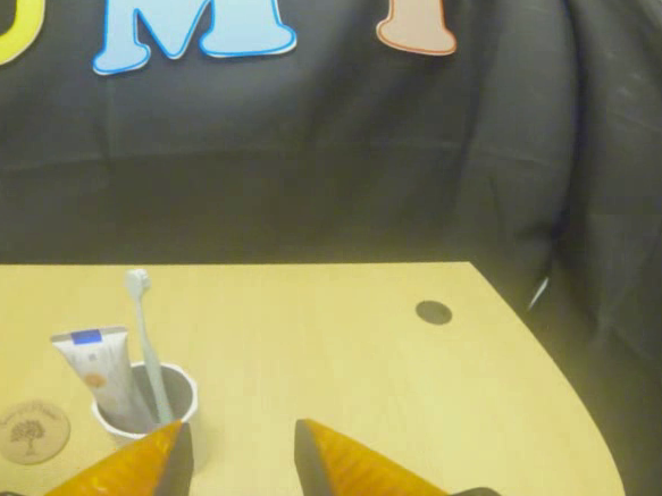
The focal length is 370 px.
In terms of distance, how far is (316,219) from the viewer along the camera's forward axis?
648 mm

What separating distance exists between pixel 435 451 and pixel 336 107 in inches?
21.81

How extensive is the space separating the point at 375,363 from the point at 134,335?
0.284 meters

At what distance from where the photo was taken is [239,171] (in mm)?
592

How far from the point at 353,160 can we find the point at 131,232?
43.2cm

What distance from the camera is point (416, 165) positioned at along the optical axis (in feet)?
2.059

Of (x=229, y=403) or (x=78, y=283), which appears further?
(x=78, y=283)

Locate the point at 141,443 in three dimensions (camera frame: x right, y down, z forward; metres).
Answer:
(-0.065, 0.082, 0.103)

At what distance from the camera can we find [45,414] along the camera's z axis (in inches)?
9.27

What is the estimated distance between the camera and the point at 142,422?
20.2cm

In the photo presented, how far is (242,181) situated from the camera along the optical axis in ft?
1.970

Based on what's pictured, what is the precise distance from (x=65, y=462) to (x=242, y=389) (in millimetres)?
194

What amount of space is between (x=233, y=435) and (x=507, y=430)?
0.273 meters

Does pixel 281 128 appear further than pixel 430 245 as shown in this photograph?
No

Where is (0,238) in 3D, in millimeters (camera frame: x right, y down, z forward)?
(-712, -38, 559)

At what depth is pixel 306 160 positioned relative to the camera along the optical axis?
59.9cm

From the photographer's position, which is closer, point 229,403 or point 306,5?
point 229,403

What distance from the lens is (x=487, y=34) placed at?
518mm

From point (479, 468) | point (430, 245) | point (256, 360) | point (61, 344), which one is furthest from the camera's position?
point (430, 245)

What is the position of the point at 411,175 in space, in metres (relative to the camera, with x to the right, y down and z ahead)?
(0.148, -0.146, 0.634)

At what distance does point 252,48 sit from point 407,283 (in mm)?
487

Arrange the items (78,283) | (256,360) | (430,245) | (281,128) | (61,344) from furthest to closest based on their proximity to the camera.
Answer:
(430,245) > (281,128) > (78,283) > (256,360) > (61,344)

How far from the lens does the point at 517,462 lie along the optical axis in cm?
26.1
